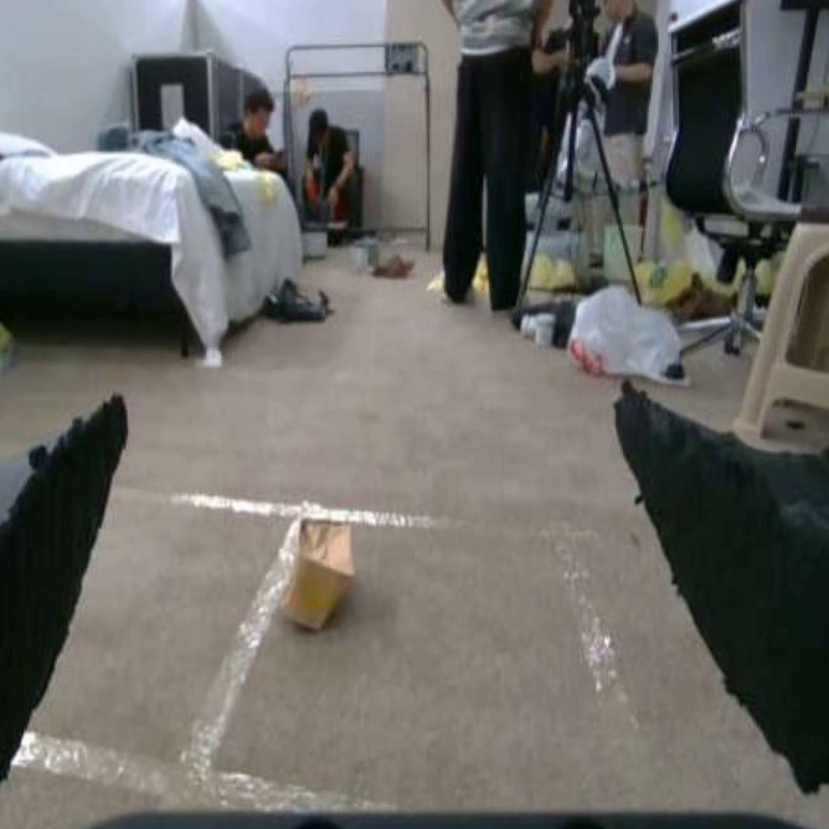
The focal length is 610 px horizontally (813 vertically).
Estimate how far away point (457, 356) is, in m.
2.327
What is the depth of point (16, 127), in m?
3.976
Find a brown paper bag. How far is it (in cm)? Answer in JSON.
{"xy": [323, 576], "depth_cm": 91.9}
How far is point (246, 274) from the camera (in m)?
2.664
